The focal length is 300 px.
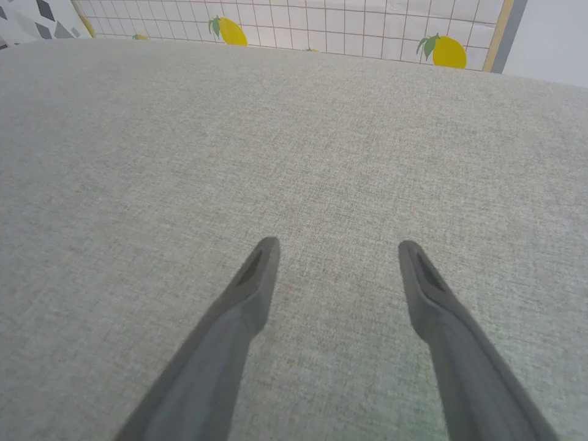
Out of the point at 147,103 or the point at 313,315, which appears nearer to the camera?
the point at 313,315

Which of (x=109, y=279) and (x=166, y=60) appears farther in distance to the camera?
(x=166, y=60)

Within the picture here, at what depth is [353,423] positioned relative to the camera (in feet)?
0.30

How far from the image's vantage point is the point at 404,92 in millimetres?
230

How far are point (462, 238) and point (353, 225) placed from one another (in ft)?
0.16

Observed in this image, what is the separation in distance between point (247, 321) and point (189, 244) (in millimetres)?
74

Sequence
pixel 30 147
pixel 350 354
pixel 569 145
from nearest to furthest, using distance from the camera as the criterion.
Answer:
pixel 350 354 < pixel 569 145 < pixel 30 147

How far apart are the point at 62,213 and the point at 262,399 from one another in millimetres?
142

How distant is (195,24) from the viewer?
2.904 ft

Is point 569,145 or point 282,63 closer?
point 569,145

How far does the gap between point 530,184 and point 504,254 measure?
56mm

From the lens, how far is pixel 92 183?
0.18 m

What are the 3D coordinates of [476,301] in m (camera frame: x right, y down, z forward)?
(0.072, 0.032, 0.110)

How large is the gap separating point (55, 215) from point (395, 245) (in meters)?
0.17

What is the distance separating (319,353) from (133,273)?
0.09 m

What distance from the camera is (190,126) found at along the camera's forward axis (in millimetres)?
210

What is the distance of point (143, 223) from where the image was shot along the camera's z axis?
155 mm

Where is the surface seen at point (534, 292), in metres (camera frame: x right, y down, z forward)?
(0.096, 0.029, 0.110)

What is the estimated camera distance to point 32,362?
12.0cm

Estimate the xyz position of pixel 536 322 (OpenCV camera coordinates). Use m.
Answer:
(0.091, 0.039, 0.102)

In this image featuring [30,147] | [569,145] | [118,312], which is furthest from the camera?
[30,147]

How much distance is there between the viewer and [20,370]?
11.9cm

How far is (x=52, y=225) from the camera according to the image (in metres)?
0.16
